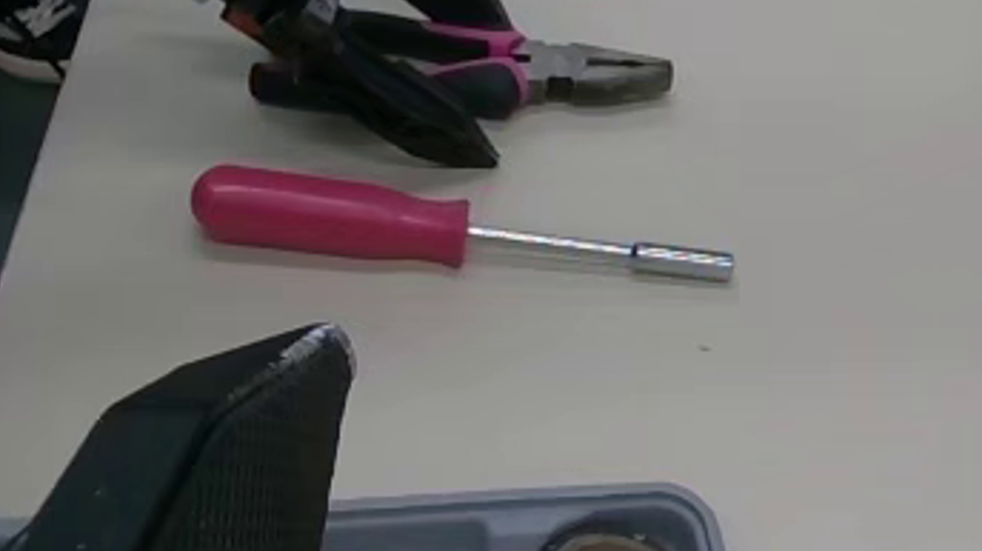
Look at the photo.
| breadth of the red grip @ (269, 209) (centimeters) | 2.2 |
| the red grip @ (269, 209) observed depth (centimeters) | 34.5 |
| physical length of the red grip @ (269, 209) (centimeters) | 8.4 |
